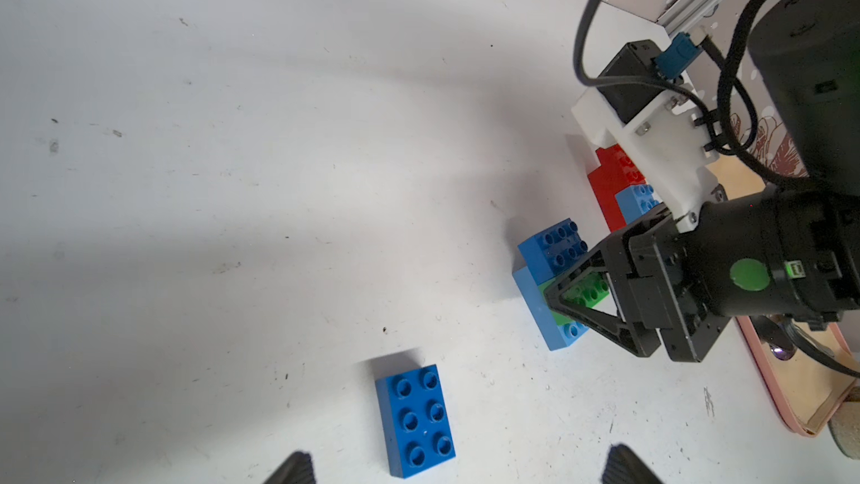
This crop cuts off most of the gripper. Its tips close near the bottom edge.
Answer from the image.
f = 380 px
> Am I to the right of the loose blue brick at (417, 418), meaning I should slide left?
yes
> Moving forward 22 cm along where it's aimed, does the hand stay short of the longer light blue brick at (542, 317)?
no
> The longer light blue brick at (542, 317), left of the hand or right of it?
right
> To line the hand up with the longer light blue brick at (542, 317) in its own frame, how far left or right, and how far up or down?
right 6.7 cm, then down 8.5 cm
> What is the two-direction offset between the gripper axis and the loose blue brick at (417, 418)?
left 2.0 cm, then down 7.8 cm
